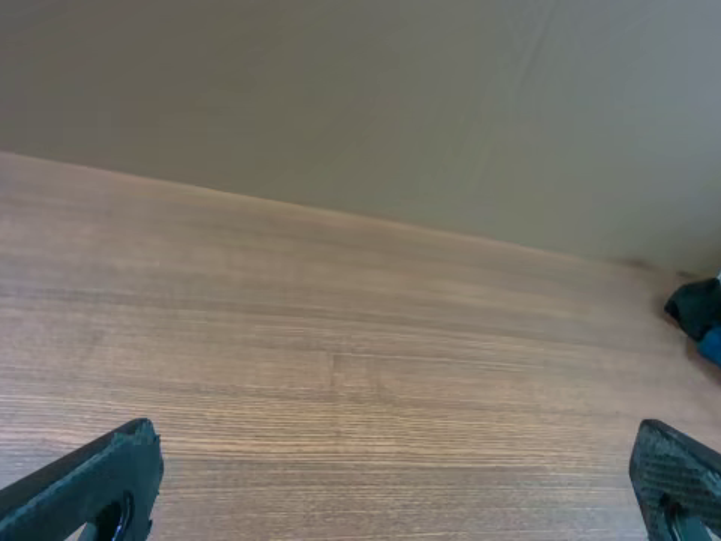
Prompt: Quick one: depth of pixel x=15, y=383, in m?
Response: roughly 0.302 m

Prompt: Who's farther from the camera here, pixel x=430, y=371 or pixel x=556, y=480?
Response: pixel x=430, y=371

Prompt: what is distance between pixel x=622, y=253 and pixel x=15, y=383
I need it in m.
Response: roughly 0.738 m

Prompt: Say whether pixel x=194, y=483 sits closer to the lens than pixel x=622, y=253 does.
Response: yes

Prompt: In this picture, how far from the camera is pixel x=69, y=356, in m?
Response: roughly 0.328 m

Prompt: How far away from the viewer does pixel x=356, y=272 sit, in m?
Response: roughly 0.508 m

